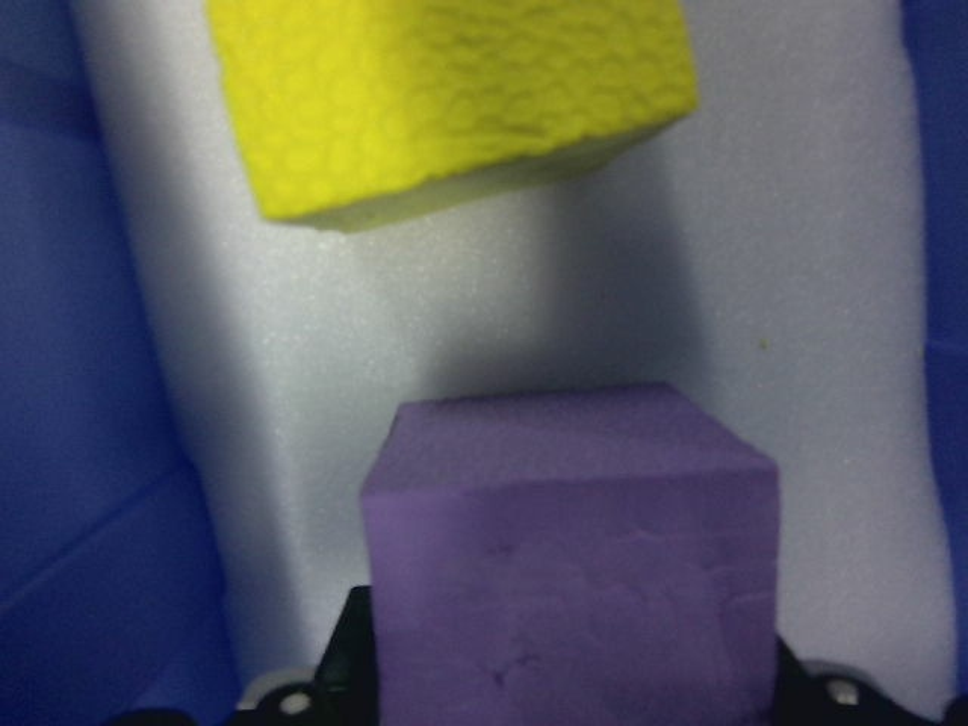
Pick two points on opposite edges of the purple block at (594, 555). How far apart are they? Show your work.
Actual size ≈ 6.0 cm
Edge pixels: (371, 555), (775, 555)
Apparent size = 775 - 371 = 404 px
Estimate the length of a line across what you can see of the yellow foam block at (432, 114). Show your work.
Actual size ≈ 5.5 cm
Edge pixels: (232, 114), (681, 114)
Apparent size = 681 - 232 = 449 px
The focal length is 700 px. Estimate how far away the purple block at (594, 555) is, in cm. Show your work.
Distance from the camera = focal length · actual size / apparent size = 700 · 6.0 / 404 = 10.4 cm
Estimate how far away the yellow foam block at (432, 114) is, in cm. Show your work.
Distance from the camera = focal length · actual size / apparent size = 700 · 5.5 / 449 = 8.6 cm
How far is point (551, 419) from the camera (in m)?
0.135
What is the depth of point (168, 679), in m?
0.136
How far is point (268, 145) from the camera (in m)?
0.086
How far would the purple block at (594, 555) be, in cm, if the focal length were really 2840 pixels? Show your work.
Distance from the camera = focal length · actual size / apparent size = 2840 · 6.0 / 404 = 42.2 cm
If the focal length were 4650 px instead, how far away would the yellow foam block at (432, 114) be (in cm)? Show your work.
Distance from the camera = focal length · actual size / apparent size = 4650 · 5.5 / 449 = 57.0 cm
